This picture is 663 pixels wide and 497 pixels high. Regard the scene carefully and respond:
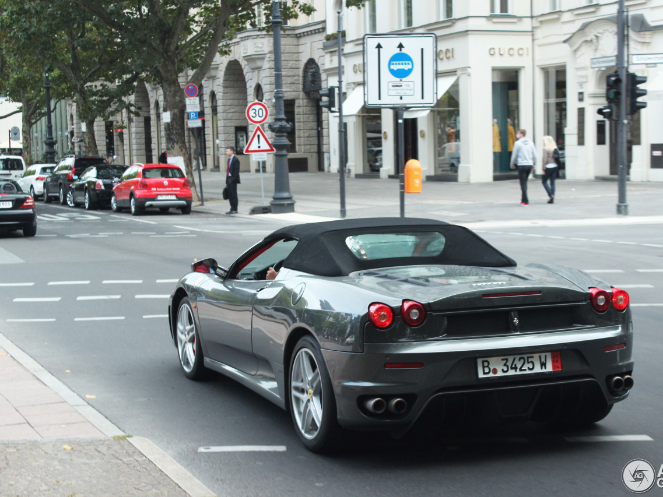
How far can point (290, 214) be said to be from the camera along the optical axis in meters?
24.9

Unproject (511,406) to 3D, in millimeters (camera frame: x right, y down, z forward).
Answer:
(918, 808, 4794)

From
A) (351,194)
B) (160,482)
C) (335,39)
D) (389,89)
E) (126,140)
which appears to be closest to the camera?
(160,482)

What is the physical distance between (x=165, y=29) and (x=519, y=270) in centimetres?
2674

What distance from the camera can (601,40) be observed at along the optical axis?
3134 centimetres

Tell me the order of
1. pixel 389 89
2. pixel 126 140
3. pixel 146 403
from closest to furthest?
1. pixel 146 403
2. pixel 389 89
3. pixel 126 140

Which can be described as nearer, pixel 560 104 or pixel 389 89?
pixel 389 89

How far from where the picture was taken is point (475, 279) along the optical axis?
5.01 m

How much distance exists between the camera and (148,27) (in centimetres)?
2969

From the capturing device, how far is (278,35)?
992 inches

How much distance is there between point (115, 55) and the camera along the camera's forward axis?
4038 cm

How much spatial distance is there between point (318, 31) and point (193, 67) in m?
7.84

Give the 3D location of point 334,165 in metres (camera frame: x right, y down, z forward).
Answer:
(0.14, -3.98, 45.16)

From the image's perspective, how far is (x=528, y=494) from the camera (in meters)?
4.31

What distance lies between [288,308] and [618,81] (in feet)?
56.8

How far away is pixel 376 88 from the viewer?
17794mm

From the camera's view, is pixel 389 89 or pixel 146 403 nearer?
pixel 146 403

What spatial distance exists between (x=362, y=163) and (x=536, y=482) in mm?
37643

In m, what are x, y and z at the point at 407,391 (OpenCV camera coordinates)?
(0.37, 0.70, 4.60)

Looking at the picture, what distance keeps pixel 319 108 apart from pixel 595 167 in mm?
18590

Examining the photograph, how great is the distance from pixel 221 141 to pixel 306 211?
28.2m

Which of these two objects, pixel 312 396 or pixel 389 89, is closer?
pixel 312 396

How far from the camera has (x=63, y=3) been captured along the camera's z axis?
99.9 feet
